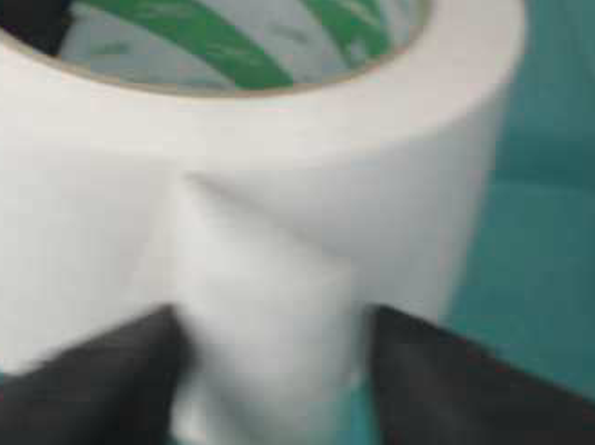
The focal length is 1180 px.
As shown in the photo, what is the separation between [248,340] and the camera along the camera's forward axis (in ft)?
0.464

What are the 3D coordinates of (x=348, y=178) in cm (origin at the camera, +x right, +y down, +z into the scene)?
(0.6, -0.5, 14.1)

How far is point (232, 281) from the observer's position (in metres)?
0.135

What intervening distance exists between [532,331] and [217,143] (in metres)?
0.293

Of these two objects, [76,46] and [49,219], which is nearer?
[49,219]

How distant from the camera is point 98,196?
13.9 cm

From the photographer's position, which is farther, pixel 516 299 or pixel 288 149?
pixel 516 299

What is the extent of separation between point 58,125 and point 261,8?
0.083m

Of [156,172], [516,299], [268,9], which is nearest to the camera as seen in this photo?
[156,172]

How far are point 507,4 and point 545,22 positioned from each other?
0.400m

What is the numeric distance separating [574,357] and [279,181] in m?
0.289

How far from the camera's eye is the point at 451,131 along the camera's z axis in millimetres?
149

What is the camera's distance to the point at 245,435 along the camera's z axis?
15.0 centimetres

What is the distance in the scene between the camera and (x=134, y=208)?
14.0cm

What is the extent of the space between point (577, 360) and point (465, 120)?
271mm

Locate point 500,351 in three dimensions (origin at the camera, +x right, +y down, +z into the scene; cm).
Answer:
(7.0, 4.4, 40.4)

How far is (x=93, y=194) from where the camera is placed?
0.455 ft

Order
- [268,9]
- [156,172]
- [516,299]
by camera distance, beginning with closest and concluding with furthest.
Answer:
[156,172] → [268,9] → [516,299]

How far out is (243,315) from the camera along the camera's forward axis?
137 millimetres

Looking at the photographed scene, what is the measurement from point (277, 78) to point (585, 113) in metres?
0.317

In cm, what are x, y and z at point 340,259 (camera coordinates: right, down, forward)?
(0.5, 0.5, 14.6)

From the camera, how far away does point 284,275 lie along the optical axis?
13.4cm

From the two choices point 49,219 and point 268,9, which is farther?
point 268,9
